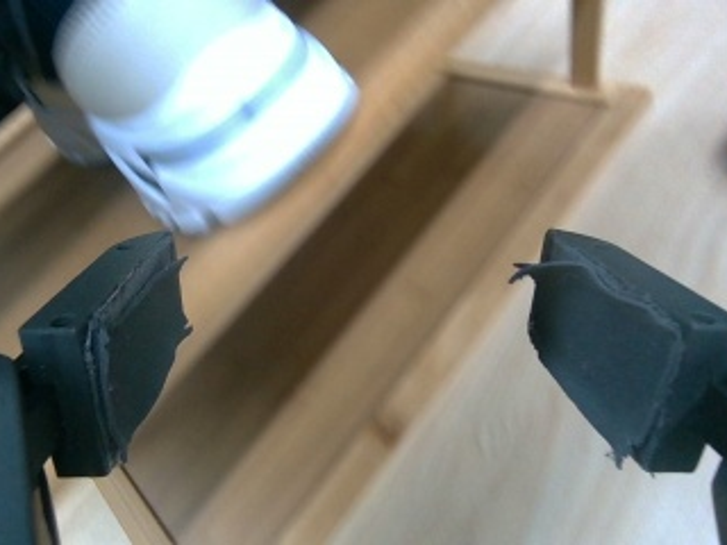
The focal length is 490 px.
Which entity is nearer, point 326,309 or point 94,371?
point 94,371

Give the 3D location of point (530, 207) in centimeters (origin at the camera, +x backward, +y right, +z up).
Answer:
(-35.8, 11.7, 4.6)

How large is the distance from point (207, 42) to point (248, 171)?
3.8 cm

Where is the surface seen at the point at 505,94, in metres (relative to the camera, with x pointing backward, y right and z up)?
(-0.429, 0.120, 0.152)

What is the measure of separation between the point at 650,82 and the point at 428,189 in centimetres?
18.5

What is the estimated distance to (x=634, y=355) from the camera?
0.253 ft

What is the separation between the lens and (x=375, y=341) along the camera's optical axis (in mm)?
336

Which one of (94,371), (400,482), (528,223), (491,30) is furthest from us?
(491,30)

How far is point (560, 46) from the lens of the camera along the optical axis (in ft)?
1.465

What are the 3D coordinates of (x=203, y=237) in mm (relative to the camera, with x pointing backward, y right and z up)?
(-154, -51, 11)

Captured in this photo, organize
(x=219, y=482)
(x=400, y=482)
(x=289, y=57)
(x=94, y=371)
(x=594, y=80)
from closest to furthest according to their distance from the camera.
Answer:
1. (x=94, y=371)
2. (x=289, y=57)
3. (x=400, y=482)
4. (x=219, y=482)
5. (x=594, y=80)

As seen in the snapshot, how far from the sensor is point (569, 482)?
26.1 centimetres

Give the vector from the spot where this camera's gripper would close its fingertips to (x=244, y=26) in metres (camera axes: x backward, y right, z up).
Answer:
(-0.030, -0.036, 0.075)

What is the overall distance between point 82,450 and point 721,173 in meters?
0.388

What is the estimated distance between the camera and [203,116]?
0.458 feet

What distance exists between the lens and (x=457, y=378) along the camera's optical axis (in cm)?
30.8

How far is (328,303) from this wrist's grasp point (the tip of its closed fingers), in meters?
0.256

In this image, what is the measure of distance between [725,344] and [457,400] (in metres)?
0.241

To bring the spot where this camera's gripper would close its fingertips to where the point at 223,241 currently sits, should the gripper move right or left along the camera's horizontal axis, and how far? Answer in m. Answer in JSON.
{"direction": "left", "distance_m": 0.045}

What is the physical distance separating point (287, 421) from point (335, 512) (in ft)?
0.216

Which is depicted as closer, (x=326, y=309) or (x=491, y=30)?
(x=326, y=309)

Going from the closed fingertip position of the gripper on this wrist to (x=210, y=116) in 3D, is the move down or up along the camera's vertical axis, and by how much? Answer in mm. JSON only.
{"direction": "up", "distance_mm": 47}

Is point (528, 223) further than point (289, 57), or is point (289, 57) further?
point (528, 223)

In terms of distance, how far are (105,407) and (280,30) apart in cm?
12.4

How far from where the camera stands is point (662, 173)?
345mm

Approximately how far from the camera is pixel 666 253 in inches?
12.35

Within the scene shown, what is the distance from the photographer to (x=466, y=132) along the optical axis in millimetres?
419
